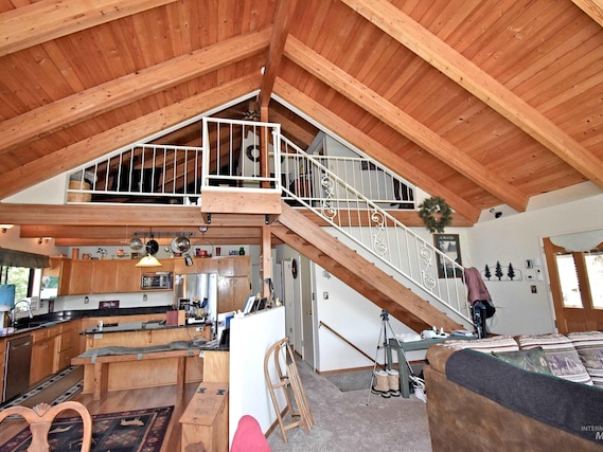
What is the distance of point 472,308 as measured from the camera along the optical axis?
15.1ft

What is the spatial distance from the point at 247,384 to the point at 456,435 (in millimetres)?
1688

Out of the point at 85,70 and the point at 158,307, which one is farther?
the point at 158,307

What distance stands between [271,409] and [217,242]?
4967 mm

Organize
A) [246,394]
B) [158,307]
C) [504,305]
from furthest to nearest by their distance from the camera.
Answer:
[158,307] > [504,305] > [246,394]

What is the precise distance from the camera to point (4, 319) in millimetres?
4608

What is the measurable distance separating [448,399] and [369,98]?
3.88 meters

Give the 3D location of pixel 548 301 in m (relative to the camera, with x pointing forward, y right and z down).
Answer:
(4.80, 3.62, 1.10)

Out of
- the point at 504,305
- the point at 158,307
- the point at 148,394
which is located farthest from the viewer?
the point at 158,307

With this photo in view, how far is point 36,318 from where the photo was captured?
5896mm

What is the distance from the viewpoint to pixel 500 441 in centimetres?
182

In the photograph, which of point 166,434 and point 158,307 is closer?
point 166,434

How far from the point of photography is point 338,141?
6095 millimetres

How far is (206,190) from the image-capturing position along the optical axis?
393 cm

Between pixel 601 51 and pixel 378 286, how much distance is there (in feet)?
10.8

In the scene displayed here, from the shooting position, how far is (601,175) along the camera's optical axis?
398 centimetres

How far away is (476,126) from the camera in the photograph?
14.5 ft

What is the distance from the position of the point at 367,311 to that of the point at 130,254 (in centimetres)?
549

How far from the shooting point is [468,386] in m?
2.08

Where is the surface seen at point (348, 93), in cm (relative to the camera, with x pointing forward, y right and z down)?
(467, 67, -192)

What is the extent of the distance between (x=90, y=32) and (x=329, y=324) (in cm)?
491

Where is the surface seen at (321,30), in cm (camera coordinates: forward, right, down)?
(419, 26, -255)

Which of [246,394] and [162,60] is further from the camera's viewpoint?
[162,60]
